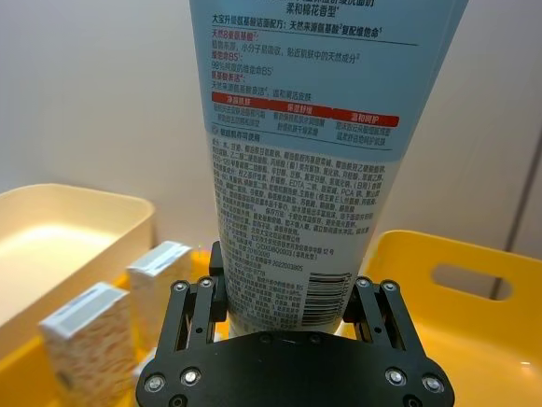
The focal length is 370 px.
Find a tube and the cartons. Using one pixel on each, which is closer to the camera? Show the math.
Tube: at (304, 145), depth ≈ 10.1 cm
Cartons: at (85, 331), depth ≈ 27.8 cm
Comparison: 10.1 < 27.8
Closer: tube
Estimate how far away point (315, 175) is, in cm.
10.5
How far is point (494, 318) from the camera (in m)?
0.398
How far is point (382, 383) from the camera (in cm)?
10.6
